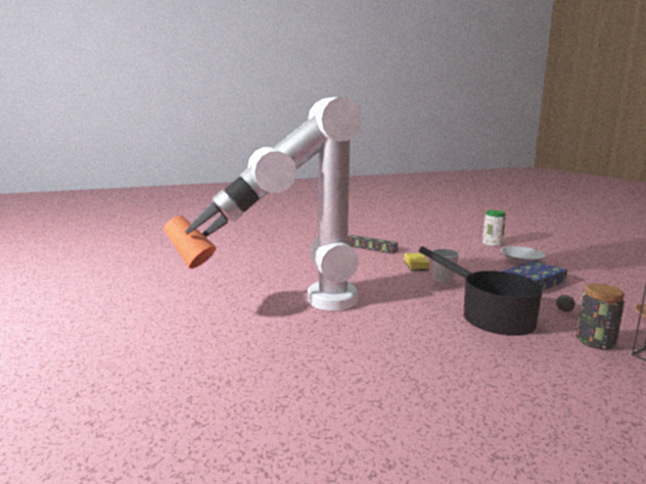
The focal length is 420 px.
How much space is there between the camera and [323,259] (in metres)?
1.050

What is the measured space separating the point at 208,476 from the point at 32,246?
1.442 metres

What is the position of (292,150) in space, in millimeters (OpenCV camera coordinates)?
(-72, -218, 989)

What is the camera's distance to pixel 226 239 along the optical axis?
5.622 feet

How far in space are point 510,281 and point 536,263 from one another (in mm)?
289

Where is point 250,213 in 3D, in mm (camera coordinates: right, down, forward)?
(-374, -146, 2160)

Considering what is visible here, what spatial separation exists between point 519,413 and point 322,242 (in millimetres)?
557

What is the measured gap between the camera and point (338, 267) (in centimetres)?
106.8

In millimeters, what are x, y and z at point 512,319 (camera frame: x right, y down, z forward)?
(424, 172, 967)

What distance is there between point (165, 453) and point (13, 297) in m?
0.834

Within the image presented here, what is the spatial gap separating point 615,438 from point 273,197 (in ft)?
7.015

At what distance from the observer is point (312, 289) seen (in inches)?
44.82

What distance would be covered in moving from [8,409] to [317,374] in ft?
1.775

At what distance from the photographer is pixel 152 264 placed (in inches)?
55.85

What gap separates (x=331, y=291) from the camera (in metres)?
1.104

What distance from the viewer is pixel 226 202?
0.974 m

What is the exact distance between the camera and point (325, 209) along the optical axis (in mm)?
1046

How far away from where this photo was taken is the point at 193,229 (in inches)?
37.51
